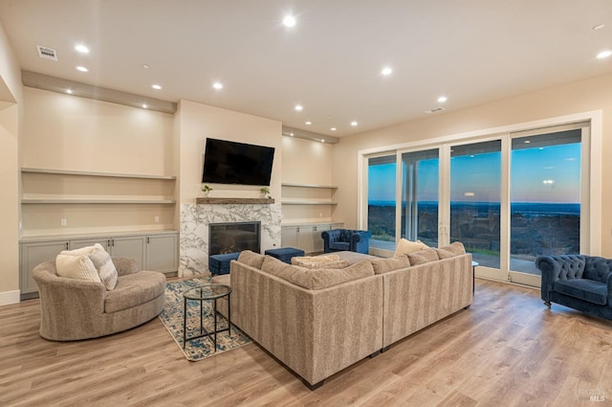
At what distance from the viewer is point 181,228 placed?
5520 mm

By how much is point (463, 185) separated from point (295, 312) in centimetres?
506

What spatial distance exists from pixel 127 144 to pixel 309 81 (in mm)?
3601

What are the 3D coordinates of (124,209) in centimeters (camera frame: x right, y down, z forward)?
(-341, 11, 546)

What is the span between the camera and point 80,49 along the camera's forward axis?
3.69m

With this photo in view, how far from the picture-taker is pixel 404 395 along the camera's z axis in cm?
224

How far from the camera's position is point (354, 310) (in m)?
2.51

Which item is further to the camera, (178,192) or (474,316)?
(178,192)

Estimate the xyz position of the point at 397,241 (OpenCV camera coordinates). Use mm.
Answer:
(2235, 936, 7098)

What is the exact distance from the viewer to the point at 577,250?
469cm

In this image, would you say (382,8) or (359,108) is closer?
(382,8)

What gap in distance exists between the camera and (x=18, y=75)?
413cm

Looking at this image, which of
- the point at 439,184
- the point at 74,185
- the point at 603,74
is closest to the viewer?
the point at 603,74

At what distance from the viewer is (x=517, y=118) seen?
16.7 feet

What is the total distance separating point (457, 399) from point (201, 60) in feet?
15.3

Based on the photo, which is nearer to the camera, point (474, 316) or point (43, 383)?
point (43, 383)

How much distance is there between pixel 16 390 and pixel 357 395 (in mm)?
2656

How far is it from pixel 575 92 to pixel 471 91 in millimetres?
1446

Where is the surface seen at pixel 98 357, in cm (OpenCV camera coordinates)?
(-195, 145, 274)

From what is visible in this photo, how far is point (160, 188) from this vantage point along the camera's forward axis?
19.1 feet

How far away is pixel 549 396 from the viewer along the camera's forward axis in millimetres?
2252

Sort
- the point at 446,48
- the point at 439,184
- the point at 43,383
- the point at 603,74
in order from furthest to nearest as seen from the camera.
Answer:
1. the point at 439,184
2. the point at 603,74
3. the point at 446,48
4. the point at 43,383

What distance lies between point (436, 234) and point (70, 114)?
7.38 m
